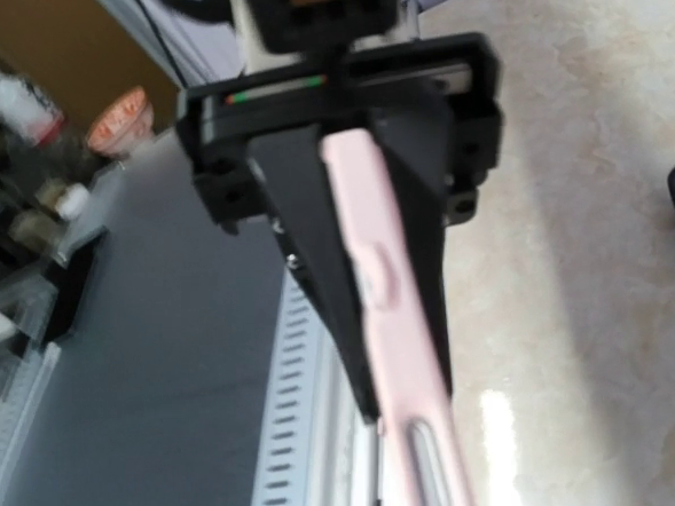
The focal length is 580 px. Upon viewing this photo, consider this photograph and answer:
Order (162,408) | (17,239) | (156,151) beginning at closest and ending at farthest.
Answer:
(162,408) → (156,151) → (17,239)

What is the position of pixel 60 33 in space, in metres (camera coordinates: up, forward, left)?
(0.550, 1.334, 0.696)

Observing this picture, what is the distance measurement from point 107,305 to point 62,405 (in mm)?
117

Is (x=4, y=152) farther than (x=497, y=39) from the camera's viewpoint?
Yes

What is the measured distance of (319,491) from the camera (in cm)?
32.1

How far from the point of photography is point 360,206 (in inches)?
5.03

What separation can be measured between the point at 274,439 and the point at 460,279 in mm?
155

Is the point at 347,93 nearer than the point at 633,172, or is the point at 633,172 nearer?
the point at 347,93

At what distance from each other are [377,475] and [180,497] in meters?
0.15

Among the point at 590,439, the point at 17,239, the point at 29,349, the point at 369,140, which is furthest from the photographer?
the point at 17,239

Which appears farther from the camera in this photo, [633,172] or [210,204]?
[633,172]

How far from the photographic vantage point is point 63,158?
84.0cm

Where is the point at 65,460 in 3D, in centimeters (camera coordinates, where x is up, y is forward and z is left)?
(-18.2, 46.8, 23.8)

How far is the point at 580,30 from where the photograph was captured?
1.464 feet

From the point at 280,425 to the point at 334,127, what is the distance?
0.26 metres

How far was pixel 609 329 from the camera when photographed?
0.29 metres

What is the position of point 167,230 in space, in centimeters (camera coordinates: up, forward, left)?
(2.4, 61.6, 18.2)

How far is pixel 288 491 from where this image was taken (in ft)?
1.09

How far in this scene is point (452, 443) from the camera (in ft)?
0.31

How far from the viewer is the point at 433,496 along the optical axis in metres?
0.09

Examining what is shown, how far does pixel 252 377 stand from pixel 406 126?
29.4 centimetres

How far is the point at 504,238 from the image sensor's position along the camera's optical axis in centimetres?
36.2

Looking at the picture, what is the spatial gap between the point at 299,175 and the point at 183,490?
0.30 m
